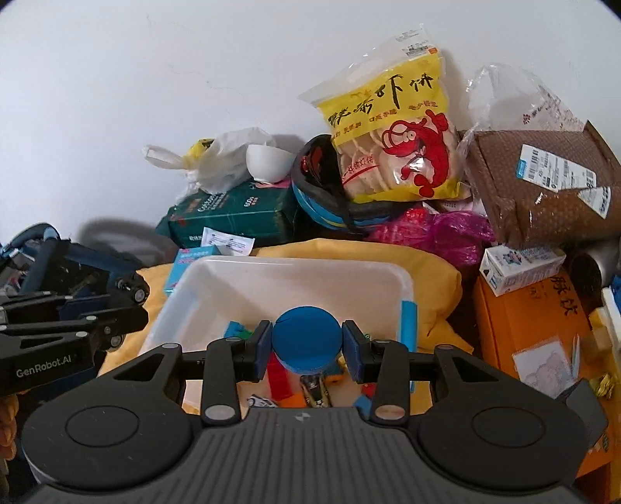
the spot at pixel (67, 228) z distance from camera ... 95.7 cm
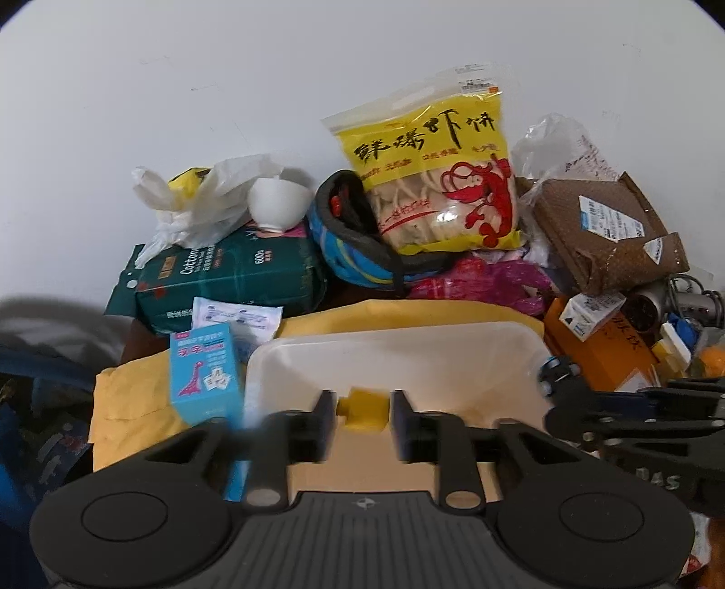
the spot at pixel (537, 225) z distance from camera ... 42.4 cm
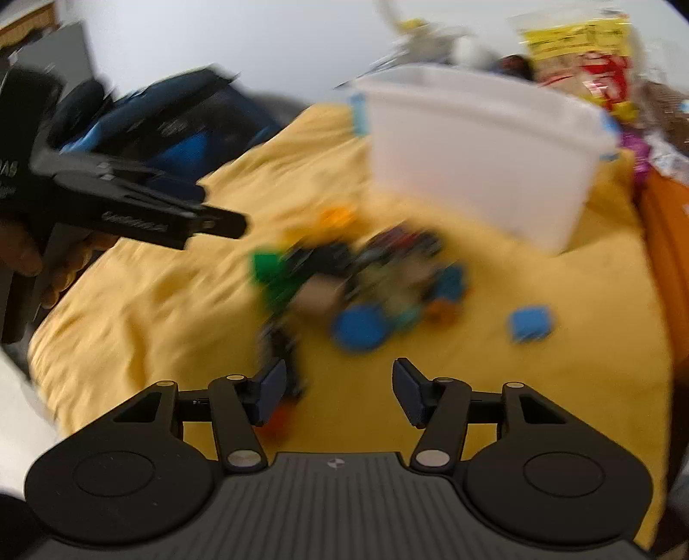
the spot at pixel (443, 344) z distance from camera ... 22.6 cm
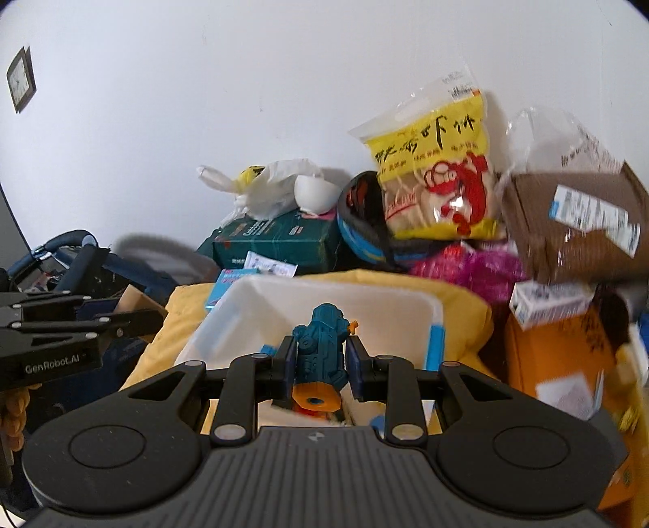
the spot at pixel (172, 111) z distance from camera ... 65.4 cm
